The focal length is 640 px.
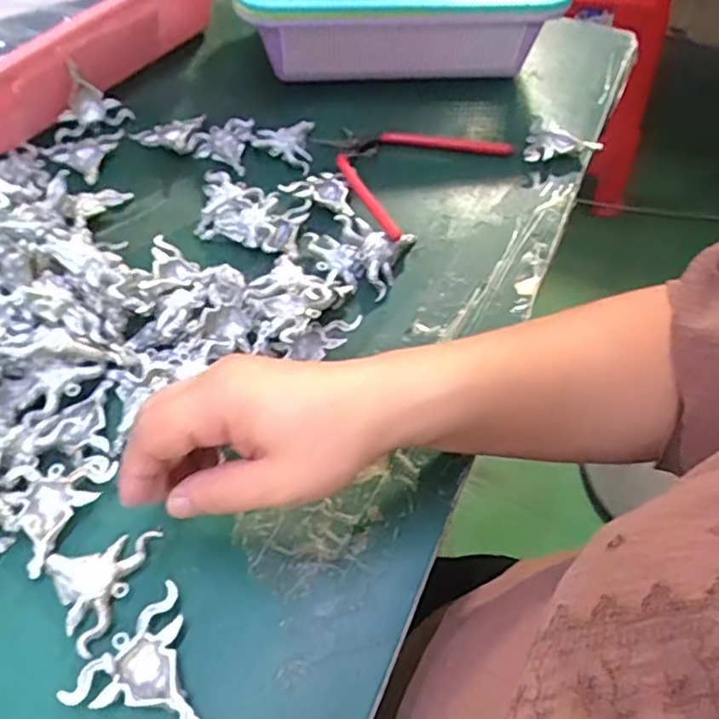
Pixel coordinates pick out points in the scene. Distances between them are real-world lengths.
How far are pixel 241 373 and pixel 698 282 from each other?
0.742ft

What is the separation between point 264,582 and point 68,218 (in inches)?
10.84

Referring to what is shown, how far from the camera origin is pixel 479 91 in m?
0.54

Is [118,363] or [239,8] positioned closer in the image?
[118,363]

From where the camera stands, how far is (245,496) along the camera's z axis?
268mm

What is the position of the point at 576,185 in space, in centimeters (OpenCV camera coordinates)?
(16.5, -13.3, 49.0)

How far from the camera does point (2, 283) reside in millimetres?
385

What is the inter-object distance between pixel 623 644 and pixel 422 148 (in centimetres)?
40.5

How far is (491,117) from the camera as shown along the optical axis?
1.745 ft

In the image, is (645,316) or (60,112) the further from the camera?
(60,112)

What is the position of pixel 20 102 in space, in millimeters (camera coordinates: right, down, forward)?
(-252, -190, 478)

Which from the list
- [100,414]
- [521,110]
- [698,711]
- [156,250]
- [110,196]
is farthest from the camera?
[521,110]

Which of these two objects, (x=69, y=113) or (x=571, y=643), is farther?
(x=69, y=113)

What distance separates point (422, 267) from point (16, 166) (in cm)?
31.7

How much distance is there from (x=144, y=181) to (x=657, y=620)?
17.47 inches

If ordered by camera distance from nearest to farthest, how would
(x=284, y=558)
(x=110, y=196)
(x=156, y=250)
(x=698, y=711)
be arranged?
(x=698, y=711) < (x=284, y=558) < (x=156, y=250) < (x=110, y=196)

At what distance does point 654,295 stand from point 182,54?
0.48m

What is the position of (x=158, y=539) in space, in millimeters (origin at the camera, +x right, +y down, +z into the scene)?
(-102, 92, 328)

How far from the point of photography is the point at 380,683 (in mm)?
295

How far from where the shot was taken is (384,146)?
50.3 cm

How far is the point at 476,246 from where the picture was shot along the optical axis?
17.82 inches

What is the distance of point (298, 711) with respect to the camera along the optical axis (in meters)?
0.29

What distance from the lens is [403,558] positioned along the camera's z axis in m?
0.33
